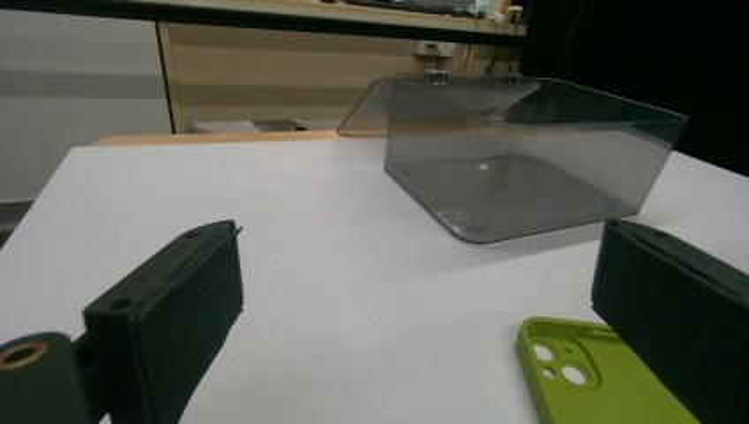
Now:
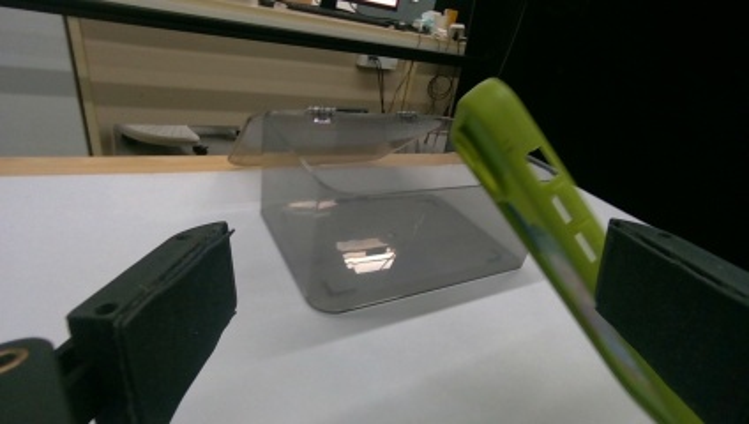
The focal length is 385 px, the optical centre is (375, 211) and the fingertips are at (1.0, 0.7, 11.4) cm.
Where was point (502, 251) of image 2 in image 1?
[615, 201]
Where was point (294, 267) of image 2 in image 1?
[431, 209]
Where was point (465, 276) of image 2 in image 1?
[588, 219]
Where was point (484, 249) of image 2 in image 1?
[598, 199]
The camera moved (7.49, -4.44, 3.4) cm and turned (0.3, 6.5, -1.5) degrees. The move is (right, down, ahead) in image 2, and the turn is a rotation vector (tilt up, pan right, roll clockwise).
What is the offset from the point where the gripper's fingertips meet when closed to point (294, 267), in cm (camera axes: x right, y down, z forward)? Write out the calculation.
Same point in image 1: (431, 209)
Lens distortion: small
Corrected for the turn = (431, 209) rotated by (-0.3, -6.5, 1.5) degrees = (387, 212)
Parallax in x = 387 - 294 = 93 px
Pixels from centre = 387 - 375 = 12 px
Depth = (focal length * move right - pixels from centre * move ahead) / parallax = (385 * 7.49 - 12 * 3.4) / 93 = (2883.65 - 40.8) / 93 = 2842.85 / 93 = 30.6 cm
Right of the camera = (x - centre x) * depth / focal length = (294 - 375) * 30.6 / 385 = -6.4 cm
Down from the camera = (y - centre y) * depth / focal length = (267 - 211) * 30.6 / 385 = 4.5 cm
From the fingertips = (right, down, depth) - fingertips = (-6.4, 4.5, 30.6) - (1.0, 0.7, 11.4) = (-7.4, 3.8, 19.2) cm
Would the fingertips close on that exact spot? no
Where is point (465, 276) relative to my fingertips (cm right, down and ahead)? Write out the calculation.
Same point in image 1: (588, 219)
Lens distortion: small
Corrected for the turn = (588, 219) rotated by (-0.3, -6.5, 1.5) degrees = (534, 225)
Parallax in x = 534 - 465 = 69 px
Pixels from centre = 534 - 375 = 159 px
Depth = (focal length * move right - pixels from centre * move ahead) / parallax = (385 * 7.49 - 159 * 3.4) / 69 = (2883.65 - 540.6) / 69 = 2343.05 / 69 = 34.0 cm
Right of the camera = (x - centre x) * depth / focal length = (465 - 375) * 34.0 / 385 = 7.9 cm
Down from the camera = (y - centre y) * depth / focal length = (276 - 211) * 34.0 / 385 = 5.7 cm
From the fingertips = (right, down, depth) - fingertips = (7.9, 5.7, 34.0) - (1.0, 0.7, 11.4) = (6.9, 5.0, 22.6) cm
Would the fingertips close on that exact spot? no
